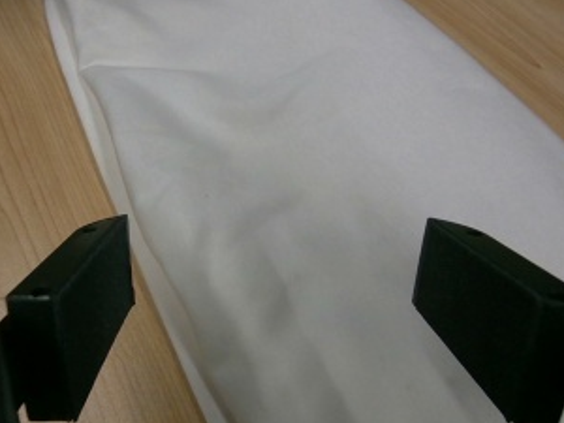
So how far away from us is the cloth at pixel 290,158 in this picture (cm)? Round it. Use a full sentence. From the lens, the cloth at pixel 290,158 is about 19 centimetres away.
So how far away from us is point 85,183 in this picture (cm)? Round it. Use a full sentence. From the lens, point 85,183 is about 17 centimetres away.
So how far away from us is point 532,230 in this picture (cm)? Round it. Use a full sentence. From the lens, point 532,230 is about 18 centimetres away.
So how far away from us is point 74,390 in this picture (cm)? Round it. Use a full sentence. From the lens, point 74,390 is about 6 centimetres away.
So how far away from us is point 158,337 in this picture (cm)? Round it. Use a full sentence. From the lens, point 158,337 is about 14 centimetres away.
